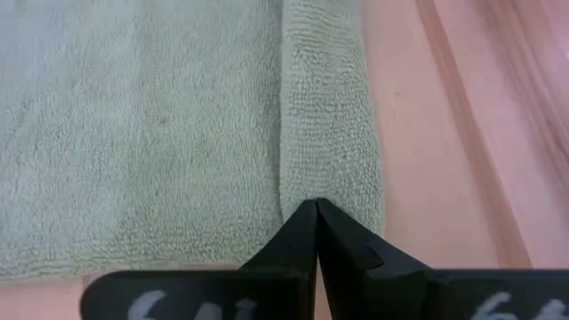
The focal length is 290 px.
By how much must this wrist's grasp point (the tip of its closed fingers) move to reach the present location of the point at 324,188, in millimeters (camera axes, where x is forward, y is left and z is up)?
(2, -5, 9)

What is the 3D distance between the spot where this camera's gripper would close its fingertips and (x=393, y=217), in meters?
0.031

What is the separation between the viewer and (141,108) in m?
0.128

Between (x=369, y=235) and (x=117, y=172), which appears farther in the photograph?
(x=117, y=172)

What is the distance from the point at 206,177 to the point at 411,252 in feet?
0.280

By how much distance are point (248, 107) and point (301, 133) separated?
0.093ft

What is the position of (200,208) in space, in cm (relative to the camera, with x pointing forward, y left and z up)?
(11.7, 3.5, -1.9)

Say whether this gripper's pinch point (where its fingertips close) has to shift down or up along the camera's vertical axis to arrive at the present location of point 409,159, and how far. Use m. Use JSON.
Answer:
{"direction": "up", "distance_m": 0.020}

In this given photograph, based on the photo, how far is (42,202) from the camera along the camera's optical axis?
0.121m

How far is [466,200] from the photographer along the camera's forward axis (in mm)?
109

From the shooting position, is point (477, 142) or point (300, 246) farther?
point (477, 142)

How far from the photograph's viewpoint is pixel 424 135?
0.118m

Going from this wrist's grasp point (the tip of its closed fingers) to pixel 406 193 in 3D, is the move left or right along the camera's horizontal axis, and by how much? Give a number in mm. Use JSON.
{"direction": "right", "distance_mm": 37}

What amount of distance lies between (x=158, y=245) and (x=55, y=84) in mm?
92

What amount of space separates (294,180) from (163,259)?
61 millimetres

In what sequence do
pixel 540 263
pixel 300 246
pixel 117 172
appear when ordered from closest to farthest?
1. pixel 300 246
2. pixel 540 263
3. pixel 117 172

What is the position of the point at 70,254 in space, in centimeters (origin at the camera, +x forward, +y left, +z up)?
(11.5, 8.7, -3.7)

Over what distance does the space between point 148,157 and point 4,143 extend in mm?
66

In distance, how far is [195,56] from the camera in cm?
13.3

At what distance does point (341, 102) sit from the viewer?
4.68 inches

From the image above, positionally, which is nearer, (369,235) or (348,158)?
(369,235)

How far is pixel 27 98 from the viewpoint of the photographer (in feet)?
0.434

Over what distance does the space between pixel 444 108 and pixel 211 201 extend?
104mm

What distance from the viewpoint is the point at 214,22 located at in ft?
0.445

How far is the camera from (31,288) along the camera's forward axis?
4.62 inches

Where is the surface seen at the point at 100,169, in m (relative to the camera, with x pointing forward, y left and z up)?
(0.123, 0.080, -0.003)

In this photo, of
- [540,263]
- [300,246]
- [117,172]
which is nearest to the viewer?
[300,246]
